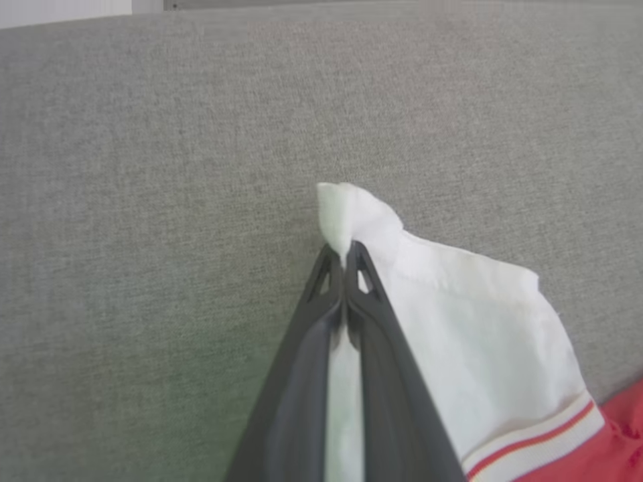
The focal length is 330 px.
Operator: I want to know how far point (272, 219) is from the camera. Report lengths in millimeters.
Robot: 130mm
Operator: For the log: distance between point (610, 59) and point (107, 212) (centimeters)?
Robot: 28.1cm
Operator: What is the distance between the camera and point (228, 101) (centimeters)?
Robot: 13.9cm
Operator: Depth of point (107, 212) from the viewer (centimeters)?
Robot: 12.3cm
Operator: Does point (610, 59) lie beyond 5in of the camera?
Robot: Yes
